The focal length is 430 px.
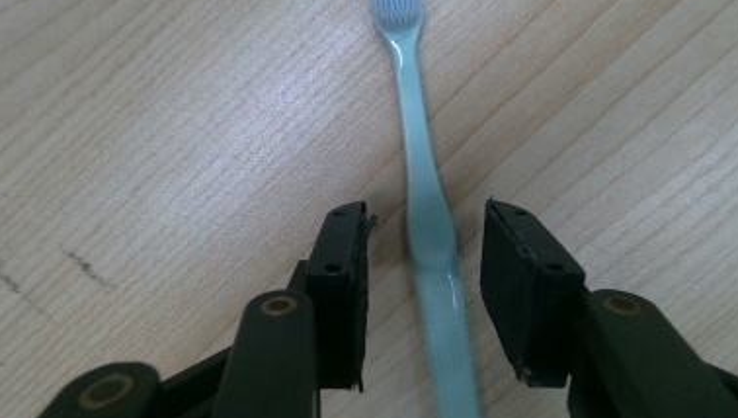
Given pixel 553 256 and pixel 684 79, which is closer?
pixel 553 256

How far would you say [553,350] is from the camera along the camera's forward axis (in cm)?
7.3

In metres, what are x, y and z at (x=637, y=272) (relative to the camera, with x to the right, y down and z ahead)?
(0.076, 0.018, 0.116)

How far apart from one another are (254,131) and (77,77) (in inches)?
1.88

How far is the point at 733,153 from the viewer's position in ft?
0.352

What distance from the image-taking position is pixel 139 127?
114 millimetres

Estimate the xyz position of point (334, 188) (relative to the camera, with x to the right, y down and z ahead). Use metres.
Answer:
(-0.009, -0.006, 0.115)

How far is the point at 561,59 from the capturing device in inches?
4.13

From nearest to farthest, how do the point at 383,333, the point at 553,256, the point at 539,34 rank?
the point at 553,256 → the point at 539,34 → the point at 383,333

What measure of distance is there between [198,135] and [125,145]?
0.79 inches

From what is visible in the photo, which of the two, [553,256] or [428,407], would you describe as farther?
[428,407]

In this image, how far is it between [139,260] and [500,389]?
0.371 feet

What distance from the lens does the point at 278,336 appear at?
62 millimetres

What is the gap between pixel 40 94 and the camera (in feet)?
0.373

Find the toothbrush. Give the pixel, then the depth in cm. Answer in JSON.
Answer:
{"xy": [428, 221], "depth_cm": 11.0}

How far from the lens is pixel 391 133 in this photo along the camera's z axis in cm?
11.1

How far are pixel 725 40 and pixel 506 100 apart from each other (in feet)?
0.180

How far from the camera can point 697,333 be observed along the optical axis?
0.391 feet
